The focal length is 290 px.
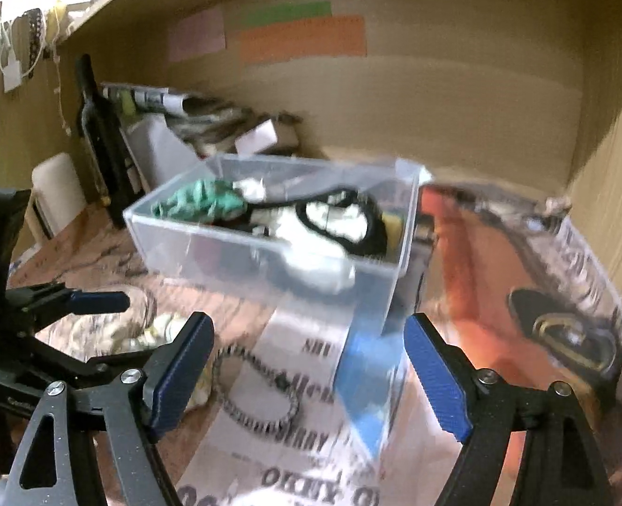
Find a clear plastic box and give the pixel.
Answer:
[203,233]

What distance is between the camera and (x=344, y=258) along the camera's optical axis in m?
0.18

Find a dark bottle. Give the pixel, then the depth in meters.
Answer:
(100,139), 0.313 meters

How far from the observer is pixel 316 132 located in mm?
425

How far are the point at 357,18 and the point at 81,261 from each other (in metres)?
0.51

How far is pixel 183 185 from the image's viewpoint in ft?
0.99

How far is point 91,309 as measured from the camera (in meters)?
0.18

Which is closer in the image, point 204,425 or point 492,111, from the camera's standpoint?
point 204,425

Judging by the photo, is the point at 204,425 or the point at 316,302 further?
the point at 316,302

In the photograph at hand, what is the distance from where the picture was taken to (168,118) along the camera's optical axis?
368 mm

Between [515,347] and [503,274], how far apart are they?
3.79 inches

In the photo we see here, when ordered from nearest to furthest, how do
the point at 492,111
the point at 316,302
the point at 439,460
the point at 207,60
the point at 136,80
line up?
the point at 439,460, the point at 316,302, the point at 492,111, the point at 207,60, the point at 136,80

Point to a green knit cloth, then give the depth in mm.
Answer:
(196, 200), 237 mm

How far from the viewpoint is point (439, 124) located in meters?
0.34

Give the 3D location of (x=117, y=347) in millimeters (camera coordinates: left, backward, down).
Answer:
(167, -201, 83)

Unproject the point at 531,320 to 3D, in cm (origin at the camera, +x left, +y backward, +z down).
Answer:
(-19.9, -20.0, 6.3)

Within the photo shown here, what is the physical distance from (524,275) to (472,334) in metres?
0.12

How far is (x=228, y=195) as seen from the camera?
0.823ft

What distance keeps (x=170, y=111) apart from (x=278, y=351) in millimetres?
365

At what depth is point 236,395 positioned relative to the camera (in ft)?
0.57
